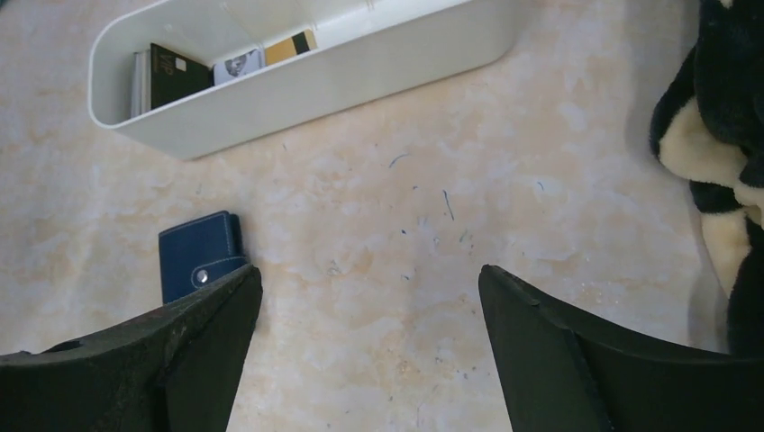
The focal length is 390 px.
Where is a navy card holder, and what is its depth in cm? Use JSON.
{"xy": [200, 245], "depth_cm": 31.7}
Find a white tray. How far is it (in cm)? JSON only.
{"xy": [396, 44], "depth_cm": 26.0}
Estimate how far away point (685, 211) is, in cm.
24.7
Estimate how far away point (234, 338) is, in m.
0.120
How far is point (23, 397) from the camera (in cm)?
4.9
